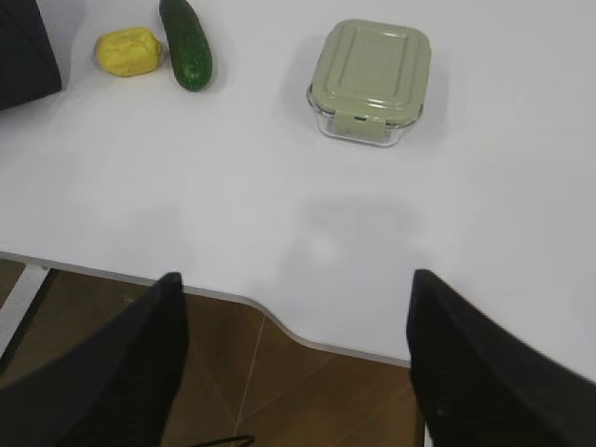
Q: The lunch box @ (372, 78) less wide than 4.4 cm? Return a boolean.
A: False
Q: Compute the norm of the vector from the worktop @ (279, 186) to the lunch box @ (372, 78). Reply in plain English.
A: Approximately 13.1 cm.
